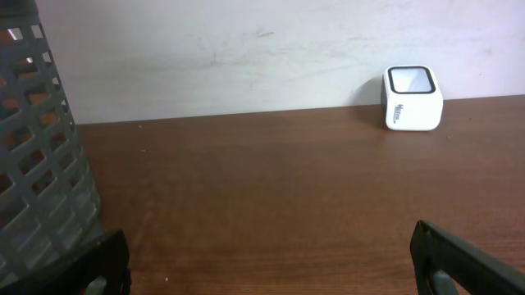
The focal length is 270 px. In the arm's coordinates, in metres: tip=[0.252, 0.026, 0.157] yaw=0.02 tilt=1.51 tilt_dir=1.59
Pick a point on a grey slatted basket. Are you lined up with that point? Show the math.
Grey slatted basket: pixel (50, 200)
Where the gripper would land if it went straight down: below the picture
Gap right in the picture ≈ -0.198 m
Gap up in the picture ≈ 0.117 m
Picture right, in the arm's axes = (cos(yaw), sin(yaw)) = (cos(0.02), sin(0.02)) = (1.000, 0.020)
Picture up, in the arm's axes = (-sin(yaw), cos(yaw)) = (-0.020, 1.000)
Move = gap right · picture right + gap up · picture up = -0.198 · (1.000, 0.020) + 0.117 · (-0.020, 1.000) = (-0.200, 0.113) m
Goal = tip + move = (0.252, 0.026) + (-0.200, 0.113) = (0.052, 0.139) m
Distance to move = √((-0.200)² + 0.113²) = 0.230 m
Lined up (within 0.02 m)? 0.230 ≥ 0.02, so no
